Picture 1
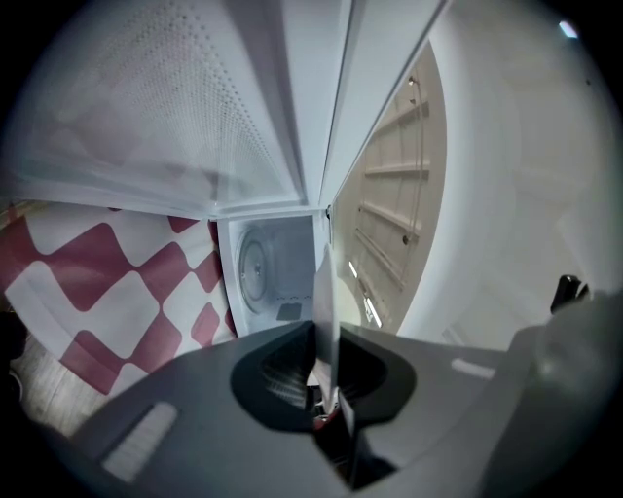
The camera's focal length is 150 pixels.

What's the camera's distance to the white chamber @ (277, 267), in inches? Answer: 21.1
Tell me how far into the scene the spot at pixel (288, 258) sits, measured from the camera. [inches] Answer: 21.2
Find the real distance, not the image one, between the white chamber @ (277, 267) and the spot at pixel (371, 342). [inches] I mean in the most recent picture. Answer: 19.6
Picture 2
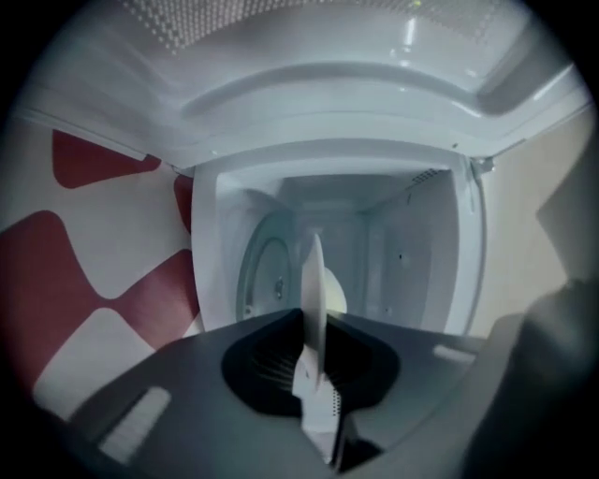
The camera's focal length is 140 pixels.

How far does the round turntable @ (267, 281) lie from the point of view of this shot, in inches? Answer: 7.4
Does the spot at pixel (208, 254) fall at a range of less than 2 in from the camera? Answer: nope
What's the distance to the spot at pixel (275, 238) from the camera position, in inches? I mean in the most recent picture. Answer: 8.8
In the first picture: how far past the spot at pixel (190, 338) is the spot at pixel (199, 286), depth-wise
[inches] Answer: 2.0
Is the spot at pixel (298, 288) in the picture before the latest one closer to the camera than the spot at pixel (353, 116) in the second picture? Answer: nope
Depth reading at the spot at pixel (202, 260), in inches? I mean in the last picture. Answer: 4.0
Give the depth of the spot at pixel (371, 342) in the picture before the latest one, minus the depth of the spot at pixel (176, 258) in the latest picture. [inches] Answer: -1.2
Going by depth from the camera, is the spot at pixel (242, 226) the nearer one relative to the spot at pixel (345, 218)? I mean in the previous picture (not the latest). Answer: yep
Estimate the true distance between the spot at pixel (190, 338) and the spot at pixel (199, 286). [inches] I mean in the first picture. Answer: 3.8
